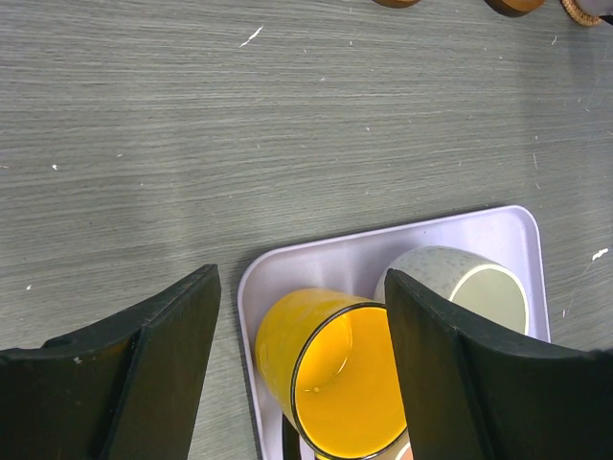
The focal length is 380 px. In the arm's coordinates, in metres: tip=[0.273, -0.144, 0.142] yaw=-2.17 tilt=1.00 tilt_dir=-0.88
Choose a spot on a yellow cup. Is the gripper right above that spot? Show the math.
Yellow cup: at (324, 354)
Going straight down, the gripper lands at: (231, 264)
Gap right in the picture ≈ 0.068 m
Gap up in the picture ≈ -0.065 m
Picture right, in the arm's axes = (cos(yaw), sin(yaw)) = (cos(-2.17), sin(-2.17)) = (-0.564, -0.826)
Picture up, in the arm's axes = (-sin(yaw), cos(yaw)) = (0.826, -0.564)
Move = gap right × picture right + gap up × picture up = 0.068 × (-0.564, -0.826) + (-0.065) × (0.826, -0.564) = (-0.092, -0.020) m
Target = tip + move = (0.273, -0.144) + (-0.092, -0.020) = (0.181, -0.164) m
Distance to move = √((-0.092)² + (-0.020)²) = 0.094 m
Lined up (within 0.02 m)? 0.094 ≥ 0.02, so no
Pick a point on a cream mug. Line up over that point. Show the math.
Cream mug: at (463, 277)
Going straight down, the gripper lands at: (231, 264)
Gap right in the picture ≈ 0.126 m
Gap up in the picture ≈ -0.005 m
Picture right, in the arm's axes = (cos(yaw), sin(yaw)) = (cos(-2.17), sin(-2.17)) = (-0.564, -0.826)
Picture up, in the arm's axes = (-sin(yaw), cos(yaw)) = (0.826, -0.564)
Move = gap right × picture right + gap up × picture up = 0.126 × (-0.564, -0.826) + (-0.005) × (0.826, -0.564) = (-0.075, -0.101) m
Target = tip + move = (0.273, -0.144) + (-0.075, -0.101) = (0.198, -0.245) m
Distance to move = √((-0.075)² + (-0.101)²) = 0.126 m
Already lined up (within 0.02 m)? 0.126 ≥ 0.02, so no
